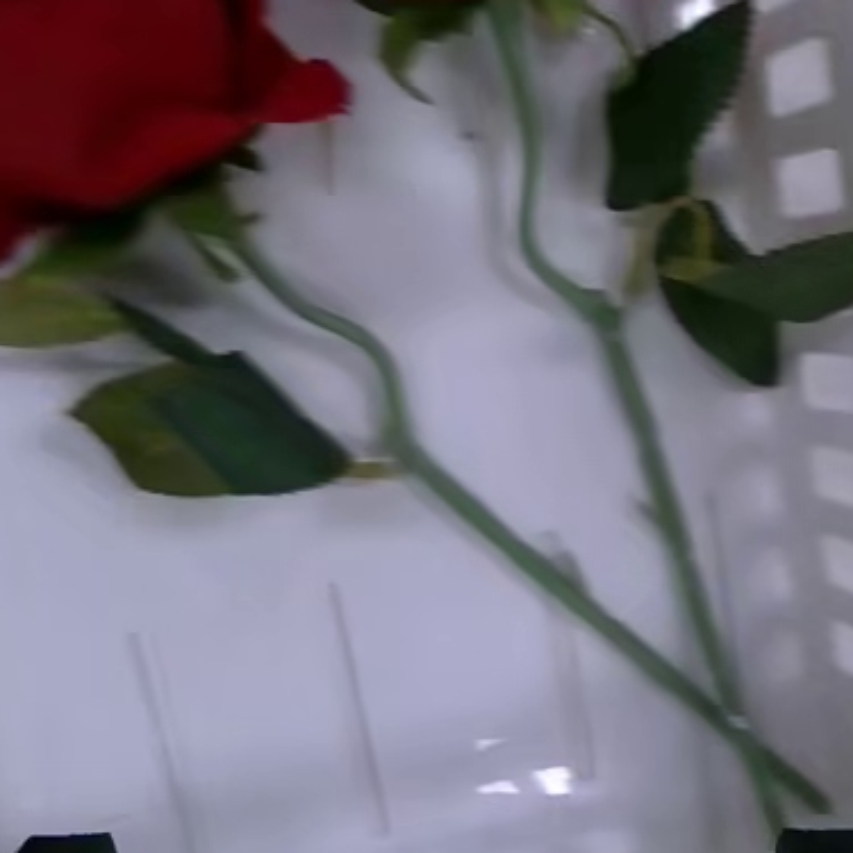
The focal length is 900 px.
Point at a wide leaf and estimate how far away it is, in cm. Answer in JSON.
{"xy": [653, 133], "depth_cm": 21.9}
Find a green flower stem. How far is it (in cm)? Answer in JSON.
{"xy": [401, 437], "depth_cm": 22.6}
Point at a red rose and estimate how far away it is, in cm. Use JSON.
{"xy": [37, 32], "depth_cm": 14.1}
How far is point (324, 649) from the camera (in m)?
0.23
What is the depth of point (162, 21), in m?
0.15
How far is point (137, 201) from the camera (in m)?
0.17
